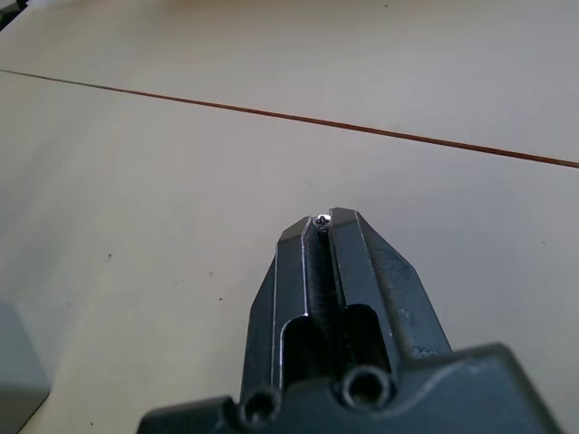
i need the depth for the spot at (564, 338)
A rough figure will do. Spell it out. nine centimetres
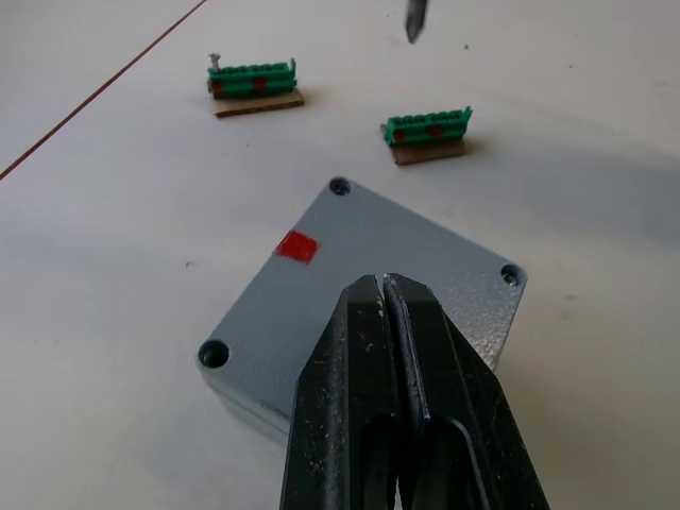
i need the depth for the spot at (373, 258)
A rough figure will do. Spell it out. thirteen centimetres
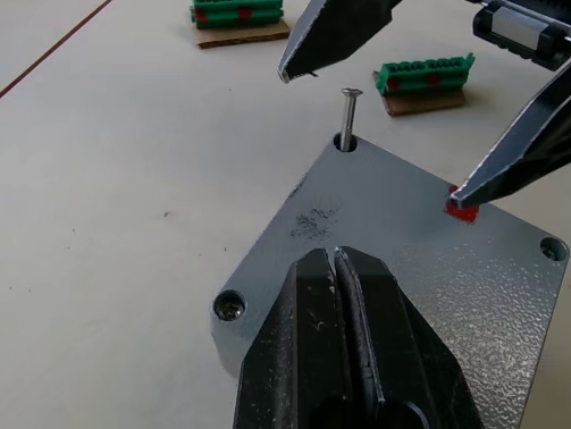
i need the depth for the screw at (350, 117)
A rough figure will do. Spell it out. fourteen centimetres
